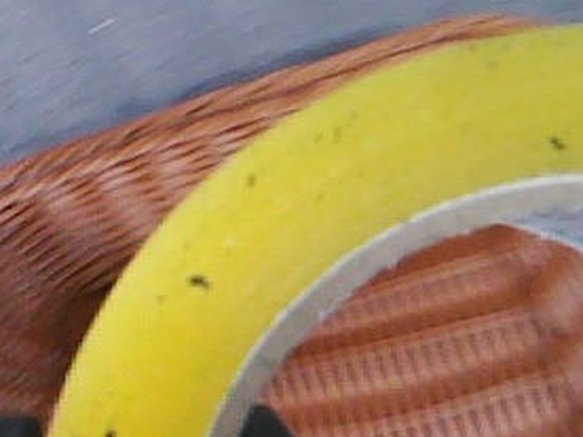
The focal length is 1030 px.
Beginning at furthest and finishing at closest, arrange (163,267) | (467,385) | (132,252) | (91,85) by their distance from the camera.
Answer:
(91,85)
(132,252)
(467,385)
(163,267)

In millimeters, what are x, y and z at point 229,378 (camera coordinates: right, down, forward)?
(-6, 15, 95)

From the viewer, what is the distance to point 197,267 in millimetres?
95

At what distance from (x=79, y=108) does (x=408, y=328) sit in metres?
0.179

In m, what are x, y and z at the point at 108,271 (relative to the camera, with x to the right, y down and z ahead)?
(-0.072, 0.021, 0.404)

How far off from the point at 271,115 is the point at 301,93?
0.012 metres

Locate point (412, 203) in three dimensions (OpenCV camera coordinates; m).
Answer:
(0.011, -0.001, 0.097)

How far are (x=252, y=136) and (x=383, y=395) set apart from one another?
102 mm

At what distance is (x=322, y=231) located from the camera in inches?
3.77

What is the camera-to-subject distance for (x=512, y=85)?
9.8 cm

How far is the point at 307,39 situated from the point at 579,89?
0.353 meters

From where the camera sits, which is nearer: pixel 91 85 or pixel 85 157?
pixel 85 157

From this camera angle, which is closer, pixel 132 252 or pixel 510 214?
pixel 510 214

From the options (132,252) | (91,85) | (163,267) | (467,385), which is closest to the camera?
(163,267)

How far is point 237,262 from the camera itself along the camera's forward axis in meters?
0.095

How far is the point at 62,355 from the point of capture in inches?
15.74

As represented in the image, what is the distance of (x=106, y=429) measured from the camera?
0.094 m

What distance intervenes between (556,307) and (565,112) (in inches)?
10.59

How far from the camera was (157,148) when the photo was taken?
1.200 ft

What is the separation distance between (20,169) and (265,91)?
94 millimetres

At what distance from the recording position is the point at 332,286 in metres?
0.096

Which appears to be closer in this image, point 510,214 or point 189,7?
point 510,214

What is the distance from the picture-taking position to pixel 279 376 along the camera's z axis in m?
0.379
